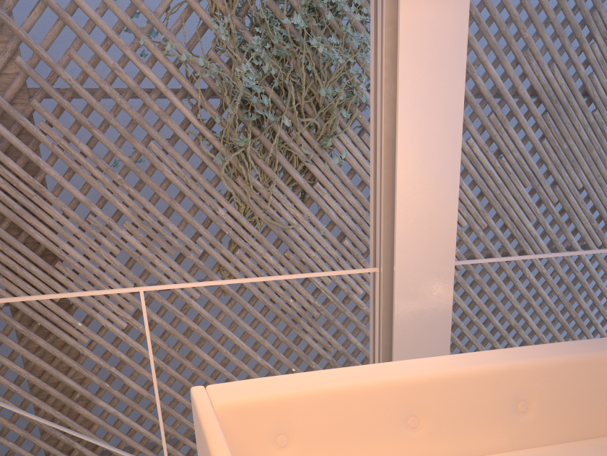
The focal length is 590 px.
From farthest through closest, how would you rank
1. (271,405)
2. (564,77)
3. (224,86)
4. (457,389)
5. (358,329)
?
(564,77) > (358,329) > (224,86) > (457,389) > (271,405)

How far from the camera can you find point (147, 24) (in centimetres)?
282

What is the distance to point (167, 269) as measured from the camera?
2786mm

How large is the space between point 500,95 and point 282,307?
1570 millimetres

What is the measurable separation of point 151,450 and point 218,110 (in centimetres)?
159

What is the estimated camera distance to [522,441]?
1.05m

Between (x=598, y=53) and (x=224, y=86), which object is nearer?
(x=224, y=86)

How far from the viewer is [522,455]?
1.00m

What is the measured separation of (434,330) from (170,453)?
6.28 feet

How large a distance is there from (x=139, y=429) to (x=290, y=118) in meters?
1.56

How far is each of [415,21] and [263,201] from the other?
5.24 ft

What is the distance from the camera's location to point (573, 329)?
12.3ft

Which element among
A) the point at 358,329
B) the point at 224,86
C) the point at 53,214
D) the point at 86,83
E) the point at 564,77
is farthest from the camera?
the point at 86,83

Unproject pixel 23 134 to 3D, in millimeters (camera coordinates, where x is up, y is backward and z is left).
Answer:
(342, -2670, 1120)

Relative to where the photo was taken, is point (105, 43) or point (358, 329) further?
point (358, 329)

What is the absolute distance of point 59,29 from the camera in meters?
2.70

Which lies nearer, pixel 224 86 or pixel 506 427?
pixel 506 427

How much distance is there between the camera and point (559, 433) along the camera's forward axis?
1.07m

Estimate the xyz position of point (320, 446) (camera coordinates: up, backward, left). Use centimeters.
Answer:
(-35, -97, -3)

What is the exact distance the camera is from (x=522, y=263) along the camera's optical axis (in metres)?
3.50

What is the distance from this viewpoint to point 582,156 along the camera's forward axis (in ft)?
11.8

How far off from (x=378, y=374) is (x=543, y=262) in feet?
14.1

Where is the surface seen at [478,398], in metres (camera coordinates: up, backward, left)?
(-0.29, -1.06, -0.32)
